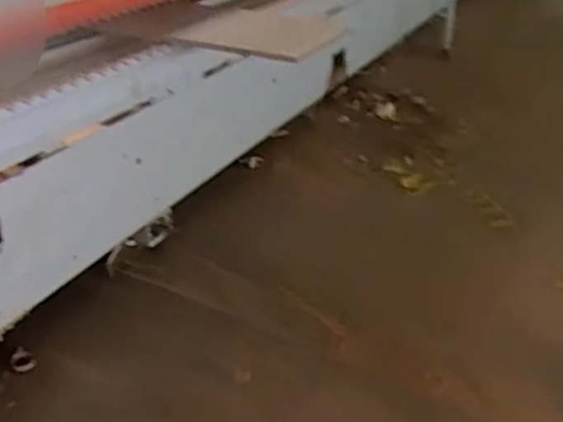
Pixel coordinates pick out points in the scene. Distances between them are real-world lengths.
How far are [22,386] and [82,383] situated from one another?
171 millimetres

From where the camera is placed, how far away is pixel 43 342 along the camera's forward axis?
6.393 ft

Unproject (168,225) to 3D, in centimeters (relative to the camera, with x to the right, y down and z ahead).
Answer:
(-48.1, 6.1, 267.7)

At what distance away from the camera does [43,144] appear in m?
1.771

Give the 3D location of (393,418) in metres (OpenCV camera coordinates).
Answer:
(0.319, 0.595, 1.827)

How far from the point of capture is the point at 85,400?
1839 millimetres

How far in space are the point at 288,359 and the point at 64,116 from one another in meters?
0.989

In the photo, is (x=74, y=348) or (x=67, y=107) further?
(x=74, y=348)

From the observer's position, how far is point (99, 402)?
6.024 feet

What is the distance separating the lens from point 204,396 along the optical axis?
1.882 meters

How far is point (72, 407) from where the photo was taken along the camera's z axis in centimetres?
181.1

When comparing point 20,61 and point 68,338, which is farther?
point 68,338

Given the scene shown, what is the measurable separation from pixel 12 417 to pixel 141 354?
429 mm

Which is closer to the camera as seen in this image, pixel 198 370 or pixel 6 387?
pixel 6 387

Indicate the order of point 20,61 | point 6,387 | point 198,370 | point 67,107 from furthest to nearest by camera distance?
point 198,370 → point 6,387 → point 67,107 → point 20,61

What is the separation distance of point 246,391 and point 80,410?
48.8 centimetres

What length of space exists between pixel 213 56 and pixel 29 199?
921 mm

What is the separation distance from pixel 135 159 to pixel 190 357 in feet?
2.409

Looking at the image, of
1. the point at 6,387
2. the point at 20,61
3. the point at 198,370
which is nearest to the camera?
the point at 20,61

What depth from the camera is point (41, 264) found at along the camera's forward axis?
198.4cm

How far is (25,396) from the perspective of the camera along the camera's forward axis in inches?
71.41

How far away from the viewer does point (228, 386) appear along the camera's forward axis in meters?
1.891

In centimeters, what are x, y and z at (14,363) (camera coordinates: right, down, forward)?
(-80.4, 45.9, 186.5)
